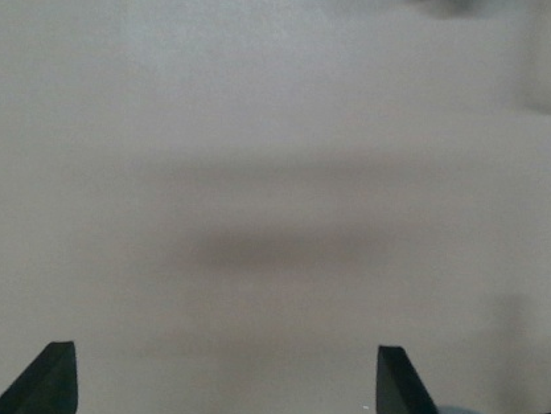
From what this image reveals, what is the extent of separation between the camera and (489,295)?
597 millimetres

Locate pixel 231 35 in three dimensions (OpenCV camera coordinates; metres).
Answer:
(-0.045, -0.177, 0.515)

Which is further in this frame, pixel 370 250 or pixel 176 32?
pixel 370 250

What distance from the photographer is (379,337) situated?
605mm

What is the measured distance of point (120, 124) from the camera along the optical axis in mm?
533

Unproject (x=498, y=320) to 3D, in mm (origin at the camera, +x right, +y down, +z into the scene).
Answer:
(258, 131, 606)

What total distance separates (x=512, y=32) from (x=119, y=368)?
0.571m

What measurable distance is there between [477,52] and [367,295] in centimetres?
29.0

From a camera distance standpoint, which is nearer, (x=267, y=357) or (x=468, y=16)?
(x=468, y=16)

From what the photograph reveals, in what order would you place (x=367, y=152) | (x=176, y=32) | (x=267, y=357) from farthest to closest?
(x=267, y=357)
(x=367, y=152)
(x=176, y=32)

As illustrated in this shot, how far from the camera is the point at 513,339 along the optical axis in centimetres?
61.2

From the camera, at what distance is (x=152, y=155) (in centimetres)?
54.2

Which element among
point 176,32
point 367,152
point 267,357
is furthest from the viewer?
point 267,357

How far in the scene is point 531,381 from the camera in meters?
0.627

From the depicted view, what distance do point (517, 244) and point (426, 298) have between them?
0.119 m

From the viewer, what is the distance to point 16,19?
50.2 cm

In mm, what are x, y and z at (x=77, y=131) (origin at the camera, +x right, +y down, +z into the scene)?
(-210, -80, 533)

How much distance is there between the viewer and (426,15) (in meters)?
0.517

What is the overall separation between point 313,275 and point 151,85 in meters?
0.273

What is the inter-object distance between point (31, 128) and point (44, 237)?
120 mm

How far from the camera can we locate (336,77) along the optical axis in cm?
53.0

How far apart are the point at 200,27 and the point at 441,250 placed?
1.177ft
